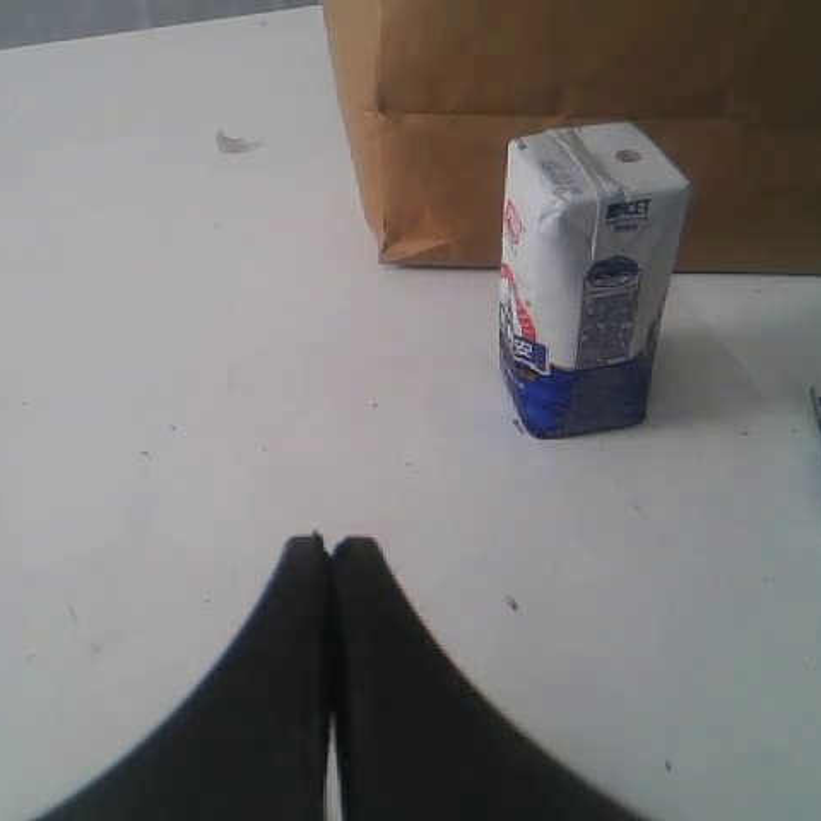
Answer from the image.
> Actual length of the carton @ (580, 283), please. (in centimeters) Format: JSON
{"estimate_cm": 9.7}
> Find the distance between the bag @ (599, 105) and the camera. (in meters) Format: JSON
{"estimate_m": 0.277}
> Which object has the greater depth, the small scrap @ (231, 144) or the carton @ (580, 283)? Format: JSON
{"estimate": "small scrap"}
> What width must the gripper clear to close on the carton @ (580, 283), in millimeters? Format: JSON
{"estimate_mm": 47}
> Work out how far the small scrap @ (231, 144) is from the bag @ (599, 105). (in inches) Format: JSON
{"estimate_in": 9.7}
